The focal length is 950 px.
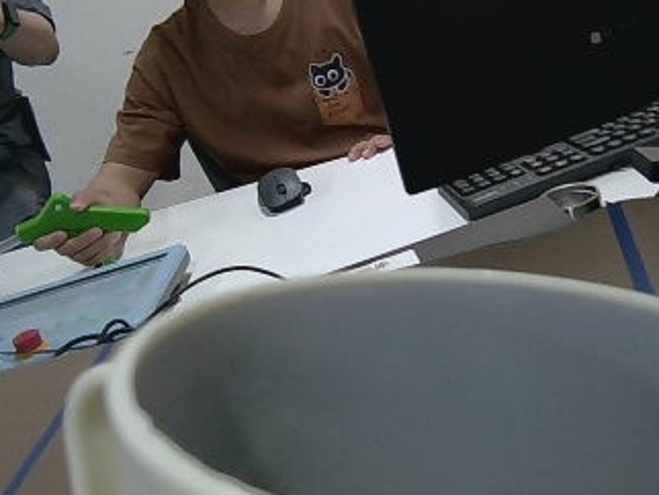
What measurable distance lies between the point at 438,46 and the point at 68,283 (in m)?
0.65

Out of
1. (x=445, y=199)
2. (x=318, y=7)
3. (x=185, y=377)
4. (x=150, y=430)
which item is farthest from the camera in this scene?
(x=318, y=7)

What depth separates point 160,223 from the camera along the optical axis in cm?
139.8

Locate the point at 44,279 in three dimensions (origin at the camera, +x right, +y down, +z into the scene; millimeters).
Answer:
(-383, 42, 1284)

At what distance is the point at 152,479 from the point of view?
9.5 cm

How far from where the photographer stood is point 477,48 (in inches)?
28.32

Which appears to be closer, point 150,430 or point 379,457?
point 150,430

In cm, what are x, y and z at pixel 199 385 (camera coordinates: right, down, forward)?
(-1.9, 2.0, 13.7)

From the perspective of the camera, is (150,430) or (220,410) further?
(220,410)

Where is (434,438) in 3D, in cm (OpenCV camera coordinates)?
(1.7, 3.0, 15.0)

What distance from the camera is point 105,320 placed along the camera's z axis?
40.57 inches

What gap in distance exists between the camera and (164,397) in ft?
0.43

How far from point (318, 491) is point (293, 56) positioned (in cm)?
145.5

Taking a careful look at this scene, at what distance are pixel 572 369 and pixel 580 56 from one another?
0.65 meters

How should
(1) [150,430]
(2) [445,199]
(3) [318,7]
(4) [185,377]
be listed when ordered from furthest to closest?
(3) [318,7] → (2) [445,199] → (4) [185,377] → (1) [150,430]

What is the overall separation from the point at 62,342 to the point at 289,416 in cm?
91.1

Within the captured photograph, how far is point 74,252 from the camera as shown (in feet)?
4.04

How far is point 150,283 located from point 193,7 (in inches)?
26.86

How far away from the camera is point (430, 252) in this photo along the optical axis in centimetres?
79.4

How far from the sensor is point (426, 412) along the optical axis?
151 millimetres

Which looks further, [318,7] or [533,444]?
[318,7]

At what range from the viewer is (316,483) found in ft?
0.49

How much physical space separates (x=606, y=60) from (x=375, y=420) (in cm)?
66.4
